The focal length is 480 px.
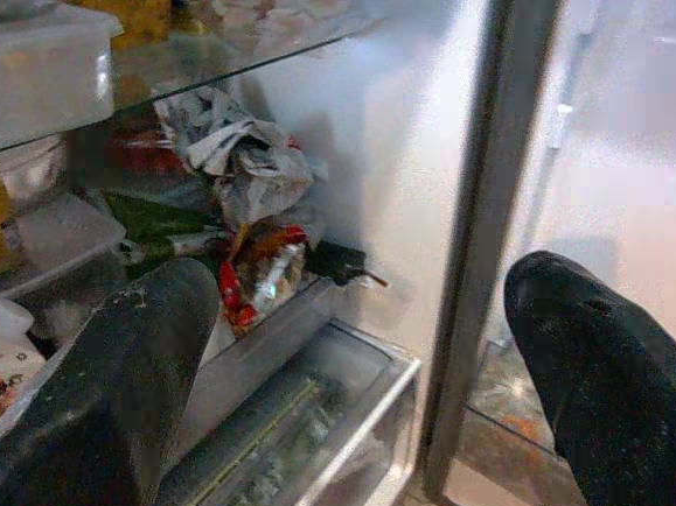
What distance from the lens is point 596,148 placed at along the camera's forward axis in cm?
36.4

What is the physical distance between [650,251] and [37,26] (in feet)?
1.42

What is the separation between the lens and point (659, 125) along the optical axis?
333 millimetres

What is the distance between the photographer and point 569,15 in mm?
317

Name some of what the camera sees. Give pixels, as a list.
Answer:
- clear crisper drawer [293,459]

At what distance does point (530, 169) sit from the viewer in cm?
38.9

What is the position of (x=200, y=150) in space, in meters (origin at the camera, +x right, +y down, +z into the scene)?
(-0.134, -0.099, 0.460)

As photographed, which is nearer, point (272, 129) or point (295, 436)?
point (272, 129)

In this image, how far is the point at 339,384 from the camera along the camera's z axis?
23.76 inches

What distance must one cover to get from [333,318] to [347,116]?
0.979 ft

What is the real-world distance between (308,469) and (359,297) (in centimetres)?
21.5

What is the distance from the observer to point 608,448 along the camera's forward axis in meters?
0.07

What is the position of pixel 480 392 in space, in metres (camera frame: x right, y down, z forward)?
(0.135, 0.132, 0.446)

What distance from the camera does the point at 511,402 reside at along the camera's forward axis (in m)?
0.44

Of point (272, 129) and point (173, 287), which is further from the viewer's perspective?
point (272, 129)

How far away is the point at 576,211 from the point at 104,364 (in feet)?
1.35

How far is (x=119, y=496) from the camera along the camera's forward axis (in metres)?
0.06

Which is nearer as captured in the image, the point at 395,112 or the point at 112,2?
the point at 112,2
